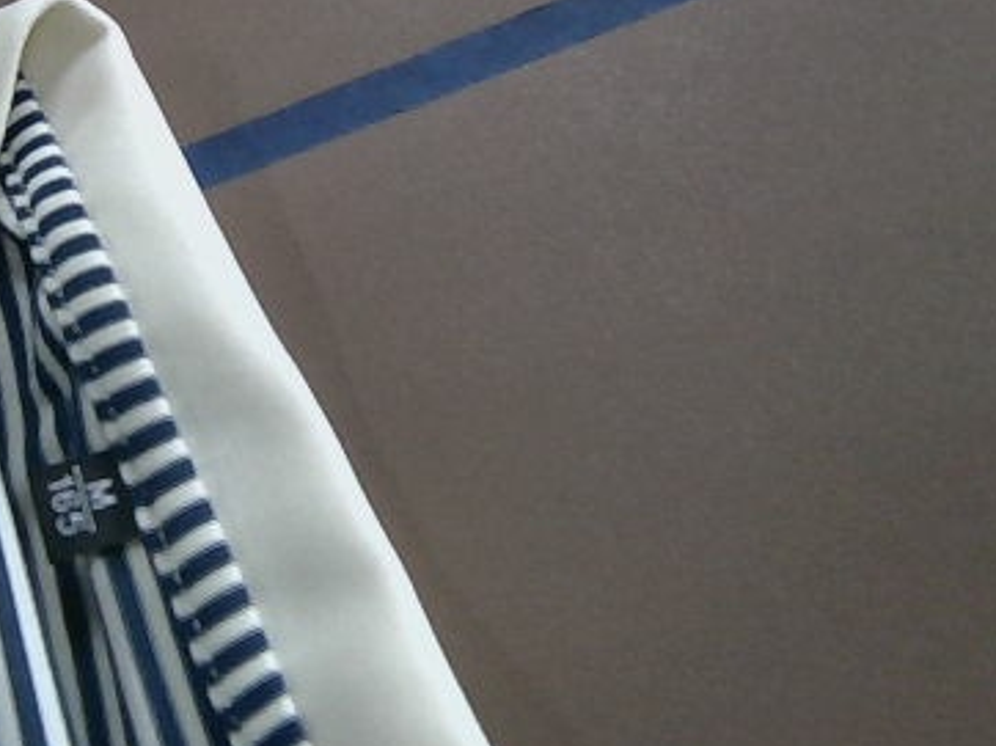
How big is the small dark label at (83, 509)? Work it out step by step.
True size ≈ 1.4 cm
Opposite edges: (72, 460), (94, 551)
Apparent size = √((94 − 72)² + (551 − 460)²) = 94 px
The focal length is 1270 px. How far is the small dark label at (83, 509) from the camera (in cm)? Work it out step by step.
Distance from the camera = focal length × true size / apparent size = 1270 × 1.4 / 94 = 18.9 cm
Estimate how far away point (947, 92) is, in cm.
20.0
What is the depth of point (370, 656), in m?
0.174
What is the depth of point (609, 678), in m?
0.173
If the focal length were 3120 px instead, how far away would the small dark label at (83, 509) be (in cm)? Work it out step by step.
Distance from the camera = focal length × true size / apparent size = 3120 × 1.4 / 94 = 46.5 cm
